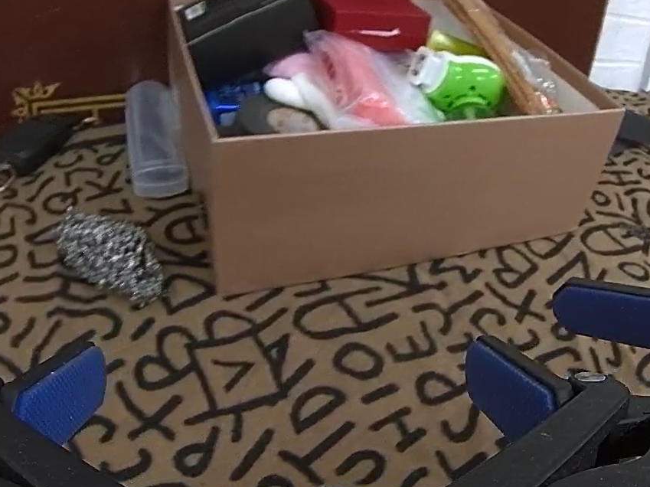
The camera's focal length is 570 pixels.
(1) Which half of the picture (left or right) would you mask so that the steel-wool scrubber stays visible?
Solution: right
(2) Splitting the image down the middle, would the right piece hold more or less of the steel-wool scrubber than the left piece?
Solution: less
